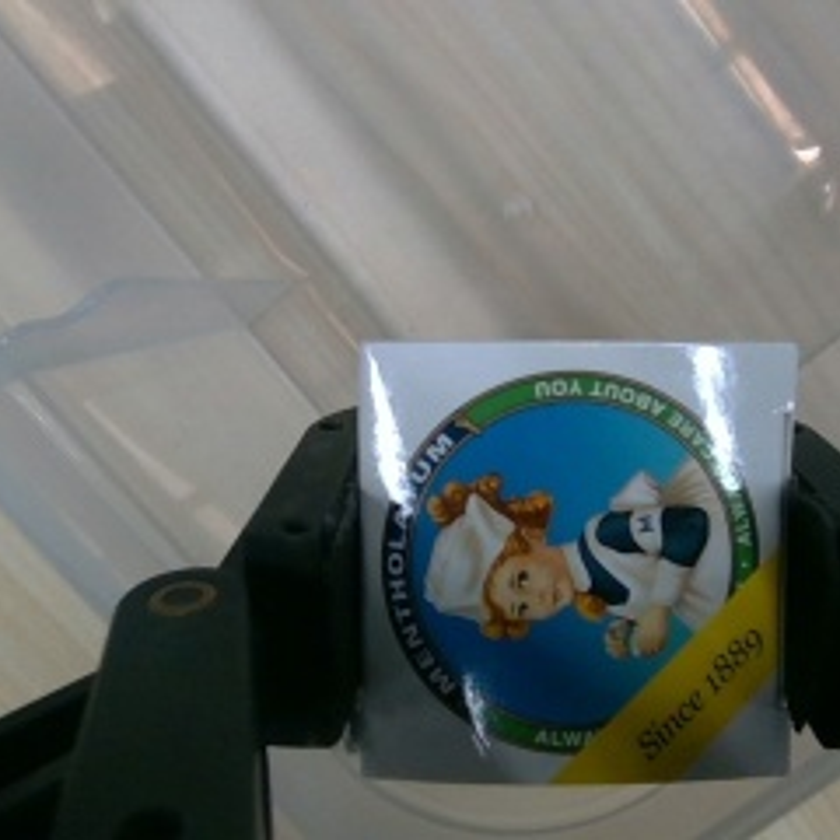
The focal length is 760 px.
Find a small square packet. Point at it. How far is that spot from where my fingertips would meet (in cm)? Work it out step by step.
Where the fingertips would meet: pixel (549, 463), depth: about 11.2 cm
Small square packet: pixel (575, 463), depth: about 8.1 cm
Forward = object depth - fingertip depth = 8.1 - 11.2 = -3.1 cm
Right of the fingertips: about 0.0 cm
Down from the fingertips: about -0.2 cm
Straight-line distance = sqrt(forward^2 + right^2 + down^2) = sqrt((-3.1)^2 + 0.0^2 + (-0.2)^2) = 3.1 cm
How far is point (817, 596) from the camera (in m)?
0.07
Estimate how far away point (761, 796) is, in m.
0.21
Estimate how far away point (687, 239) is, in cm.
18.1
